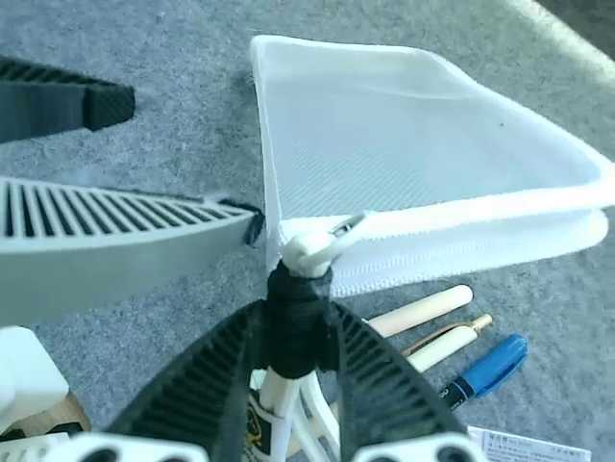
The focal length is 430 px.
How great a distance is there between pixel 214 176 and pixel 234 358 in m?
0.192

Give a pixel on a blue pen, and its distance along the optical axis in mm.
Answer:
[490,366], 225 mm

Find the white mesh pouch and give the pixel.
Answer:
(404,144)

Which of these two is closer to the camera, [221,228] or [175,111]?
[221,228]

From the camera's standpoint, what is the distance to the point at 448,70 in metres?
0.304

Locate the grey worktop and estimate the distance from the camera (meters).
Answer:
(174, 58), 0.310 meters

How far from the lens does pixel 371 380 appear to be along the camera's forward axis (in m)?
0.093

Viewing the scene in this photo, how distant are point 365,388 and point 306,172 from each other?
0.192m

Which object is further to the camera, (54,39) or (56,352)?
(54,39)

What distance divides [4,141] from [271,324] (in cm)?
9.3

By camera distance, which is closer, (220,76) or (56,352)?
(56,352)

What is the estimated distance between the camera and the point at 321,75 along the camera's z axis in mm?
305

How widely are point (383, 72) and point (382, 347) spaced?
0.247 meters

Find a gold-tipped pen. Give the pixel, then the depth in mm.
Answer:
[447,341], 231 mm

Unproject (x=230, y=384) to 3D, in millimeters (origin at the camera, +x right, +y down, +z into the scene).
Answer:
(-19, 33, 93)

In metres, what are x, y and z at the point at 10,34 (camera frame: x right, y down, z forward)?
(-0.227, -0.145, 0.316)

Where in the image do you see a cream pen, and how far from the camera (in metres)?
(423, 310), 0.238 metres

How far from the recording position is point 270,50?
11.90 inches

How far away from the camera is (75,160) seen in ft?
0.911

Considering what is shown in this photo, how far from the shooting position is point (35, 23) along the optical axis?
320 millimetres

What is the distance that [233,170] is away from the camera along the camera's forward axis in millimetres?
277

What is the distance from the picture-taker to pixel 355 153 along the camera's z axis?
27.8cm

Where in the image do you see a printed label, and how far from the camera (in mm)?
(524, 448), 209 mm
